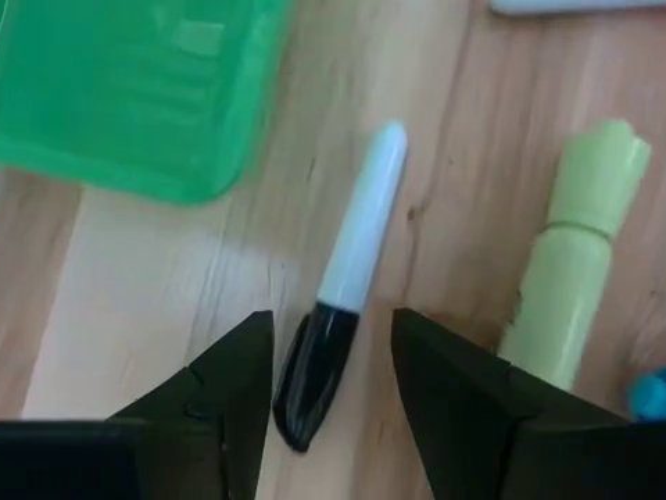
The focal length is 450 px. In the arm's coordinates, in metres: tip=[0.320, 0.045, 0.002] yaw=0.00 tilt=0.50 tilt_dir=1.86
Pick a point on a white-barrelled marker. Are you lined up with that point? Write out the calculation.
White-barrelled marker: at (358, 236)
Where the gripper would land: (338, 331)
Offset right in the image: about 0.006 m
Offset up in the image: about 0.024 m
Image right, in the arm's axes = (cos(yaw), sin(yaw)) = (cos(0.00), sin(0.00)) = (1.000, 0.000)
Image up, in the arm's axes = (-sin(yaw), cos(yaw)) = (0.000, 1.000)
Move = offset right * image right + offset up * image up = 0.006 * (1.000, 0.000) + 0.024 * (0.000, 1.000) = (0.006, 0.024) m
Goal = tip + move = (0.320, 0.045) + (0.006, 0.024) = (0.326, 0.069) m
Distance to move = sqrt(0.006^2 + 0.024^2) = 0.025 m
Lined up (within 0.02 m)? 0.025 >= 0.02, so no
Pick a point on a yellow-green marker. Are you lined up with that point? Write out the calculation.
Yellow-green marker: at (570, 250)
Where the gripper would land: (338, 331)
Offset right in the image: about 0.055 m
Offset up in the image: about 0.019 m
Image right, in the arm's axes = (cos(yaw), sin(yaw)) = (cos(0.00), sin(0.00)) = (1.000, 0.000)
Image up, in the arm's axes = (-sin(yaw), cos(yaw)) = (0.000, 1.000)
Move = offset right * image right + offset up * image up = 0.055 * (1.000, 0.000) + 0.019 * (0.000, 1.000) = (0.055, 0.019) m
Goal = tip + move = (0.320, 0.045) + (0.055, 0.019) = (0.375, 0.064) m
Distance to move = sqrt(0.055^2 + 0.019^2) = 0.058 m
Lined up (within 0.02 m)? 0.058 >= 0.02, so no
